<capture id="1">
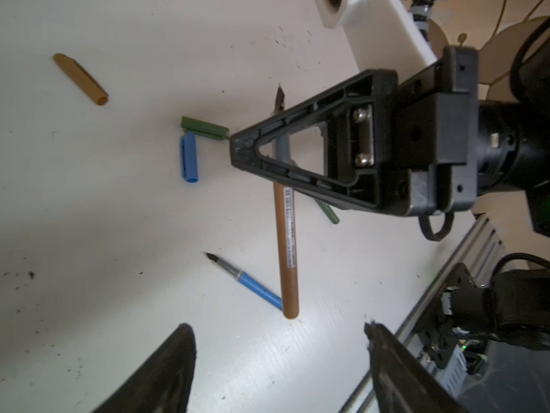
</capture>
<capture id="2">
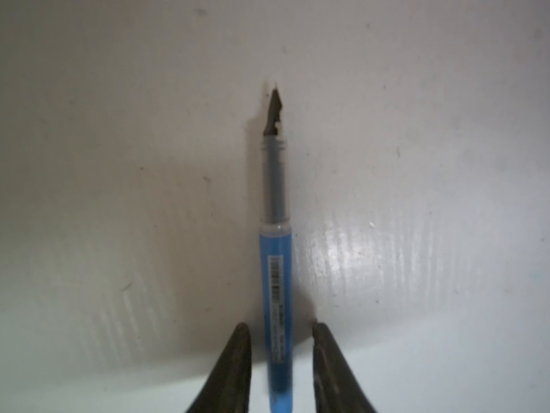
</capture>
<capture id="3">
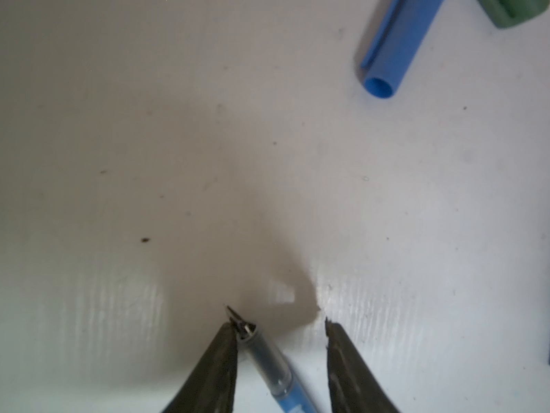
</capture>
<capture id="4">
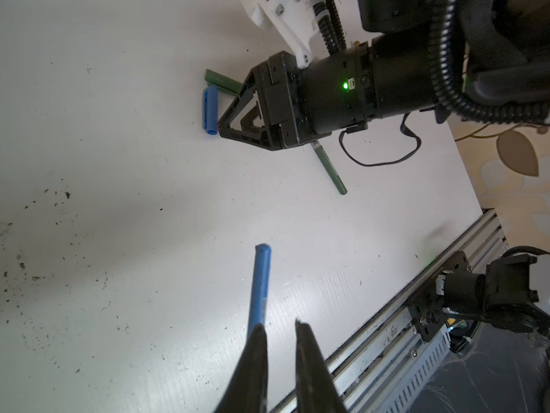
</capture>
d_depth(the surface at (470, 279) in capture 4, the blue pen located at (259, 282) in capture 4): 250 mm.
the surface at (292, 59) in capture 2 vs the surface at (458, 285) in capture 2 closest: The surface at (292, 59) in capture 2.
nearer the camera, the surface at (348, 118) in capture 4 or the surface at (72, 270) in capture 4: The surface at (348, 118) in capture 4.
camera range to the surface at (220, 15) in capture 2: 70 mm.
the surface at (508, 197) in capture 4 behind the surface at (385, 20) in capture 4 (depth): 402 mm.
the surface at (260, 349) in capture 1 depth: 253 mm.
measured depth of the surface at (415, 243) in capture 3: 107 mm.
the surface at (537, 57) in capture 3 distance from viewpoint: 104 mm.
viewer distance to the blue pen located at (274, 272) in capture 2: 87 mm.
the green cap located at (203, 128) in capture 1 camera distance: 290 mm.
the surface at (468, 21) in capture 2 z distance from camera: 75 mm.
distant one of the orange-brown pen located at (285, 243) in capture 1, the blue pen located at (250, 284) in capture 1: The blue pen.
